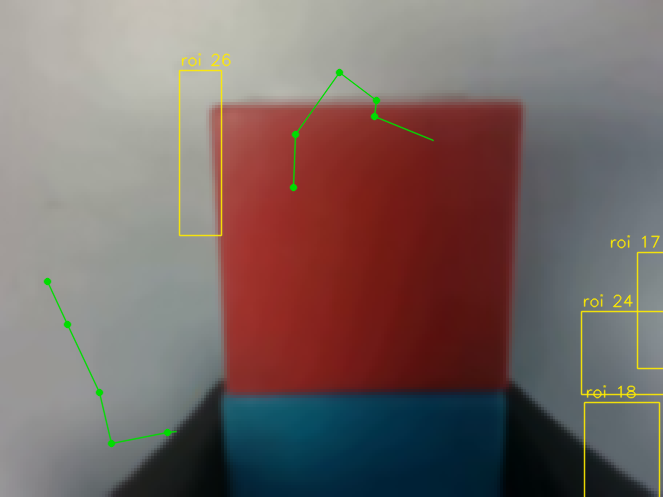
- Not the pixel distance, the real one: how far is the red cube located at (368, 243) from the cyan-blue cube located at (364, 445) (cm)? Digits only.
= 3.6
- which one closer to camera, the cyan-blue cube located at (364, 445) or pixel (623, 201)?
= cyan-blue cube located at (364, 445)
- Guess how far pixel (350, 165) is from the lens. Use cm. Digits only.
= 8.0
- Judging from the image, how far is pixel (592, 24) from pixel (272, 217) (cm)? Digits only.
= 9.1
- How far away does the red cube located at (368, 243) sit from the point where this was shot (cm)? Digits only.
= 8.3
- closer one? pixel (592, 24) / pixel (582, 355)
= pixel (592, 24)
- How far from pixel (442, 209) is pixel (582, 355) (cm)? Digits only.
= 8.7
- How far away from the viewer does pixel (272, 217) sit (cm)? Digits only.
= 8.2
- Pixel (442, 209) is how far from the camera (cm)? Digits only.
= 8.2
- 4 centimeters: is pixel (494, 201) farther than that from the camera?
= Yes.
